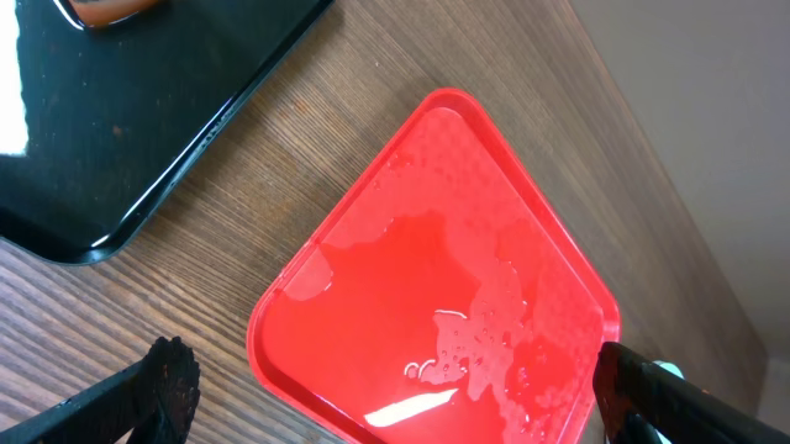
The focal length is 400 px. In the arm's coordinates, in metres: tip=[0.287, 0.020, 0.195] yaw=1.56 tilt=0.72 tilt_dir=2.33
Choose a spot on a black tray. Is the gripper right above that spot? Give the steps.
Black tray: at (124, 135)
Where the gripper would land: (229, 277)
Error right in the image ≈ -0.062 m
Error up in the image ≈ 0.088 m
Image right, in the arm's axes = (cos(yaw), sin(yaw)) = (cos(1.56), sin(1.56)) = (0.011, 1.000)
Image up, in the arm's axes = (-sin(yaw), cos(yaw)) = (-1.000, 0.011)
Move = error right × image right + error up × image up = -0.062 × (0.011, 1.000) + 0.088 × (-1.000, 0.011) = (-0.089, -0.061) m
New position = tip + move = (0.287, 0.020) + (-0.089, -0.061) = (0.198, -0.041) m
Length of the move = √((-0.089)² + (-0.061)²) = 0.108 m
Lined up (within 0.02 m)? 0.108 ≥ 0.02, so no
